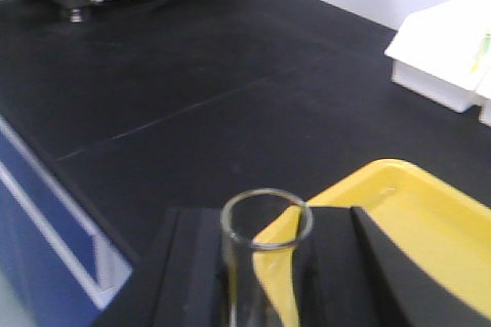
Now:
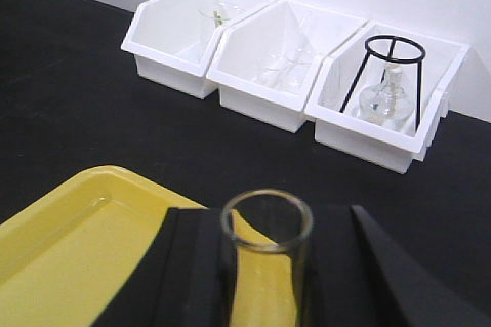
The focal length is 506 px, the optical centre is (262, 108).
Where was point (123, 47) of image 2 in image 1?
[387, 52]
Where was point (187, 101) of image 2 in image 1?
[442, 112]
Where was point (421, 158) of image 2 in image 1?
out of view
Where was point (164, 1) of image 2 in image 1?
[430, 14]
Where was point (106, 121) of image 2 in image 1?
[373, 119]
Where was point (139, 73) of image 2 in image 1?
[394, 78]
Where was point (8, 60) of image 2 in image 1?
[277, 52]
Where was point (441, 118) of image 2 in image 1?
out of view
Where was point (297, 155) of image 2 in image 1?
out of view
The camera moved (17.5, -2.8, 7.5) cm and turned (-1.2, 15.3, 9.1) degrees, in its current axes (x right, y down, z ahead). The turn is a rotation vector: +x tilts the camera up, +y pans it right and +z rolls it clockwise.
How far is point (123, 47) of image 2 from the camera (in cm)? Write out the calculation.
Match in image 1: (387, 52)
Lens distortion: small
With the camera's turn undone = (387, 52) rotated by (1.2, -15.3, -9.1) degrees = (239, 35)
Parallax in x = 239 - 123 = 116 px
Pixels from centre = 239 - 262 = -23 px
Depth = (focal length * move right - pixels from centre * move ahead) / parallax = (506 * 17.5 - (-23) * 7.5) / 116 = (8855 - (-172.5)) / 116 = 9027.5 / 116 = 77.8 cm
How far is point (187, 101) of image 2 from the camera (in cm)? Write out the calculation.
Match in image 1: (442, 112)
Lens distortion: small
With the camera's turn undone = (442, 112) rotated by (1.2, -15.3, -9.1) degrees = (298, 85)
Parallax in x = 298 - 187 = 111 px
Pixels from centre = 298 - 262 = 36 px
Depth = (focal length * move right - pixels from centre * move ahead) / parallax = (506 * 17.5 - 36 * 7.5) / 111 = (8855 - 270) / 111 = 8585 / 111 = 77.3 cm
